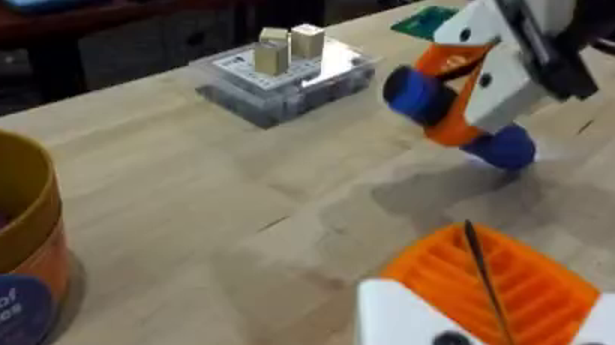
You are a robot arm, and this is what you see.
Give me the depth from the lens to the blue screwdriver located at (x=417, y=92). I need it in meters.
Roughly 0.393 meters from the viewpoint.
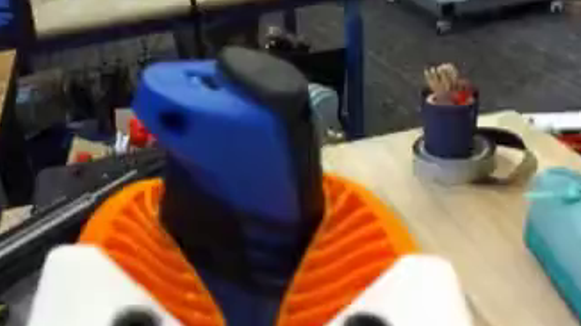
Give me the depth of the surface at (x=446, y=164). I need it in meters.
Roughly 0.848 meters from the viewpoint.
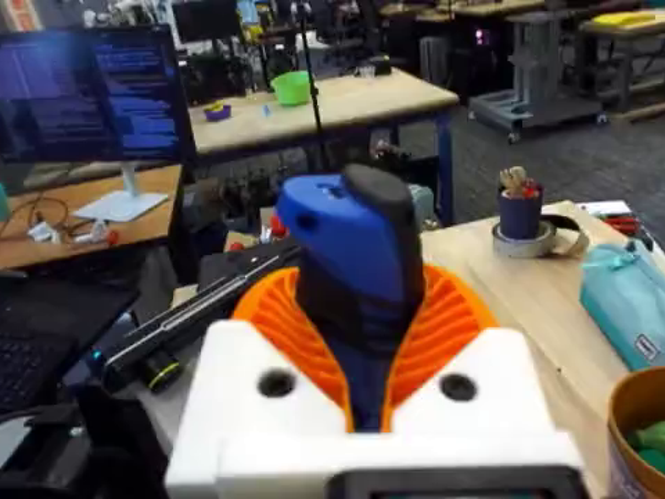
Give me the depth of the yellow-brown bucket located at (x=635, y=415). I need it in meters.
Roughly 0.469 meters from the viewpoint.
